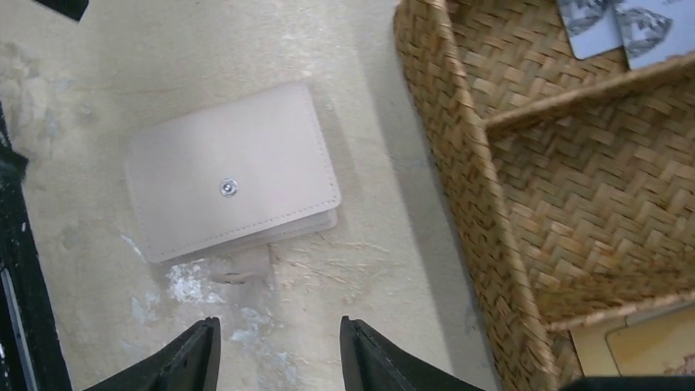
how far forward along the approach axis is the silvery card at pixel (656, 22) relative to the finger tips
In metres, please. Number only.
0.134
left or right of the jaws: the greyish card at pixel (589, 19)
right
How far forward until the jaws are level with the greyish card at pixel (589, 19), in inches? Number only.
5.6
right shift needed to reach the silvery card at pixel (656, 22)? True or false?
true
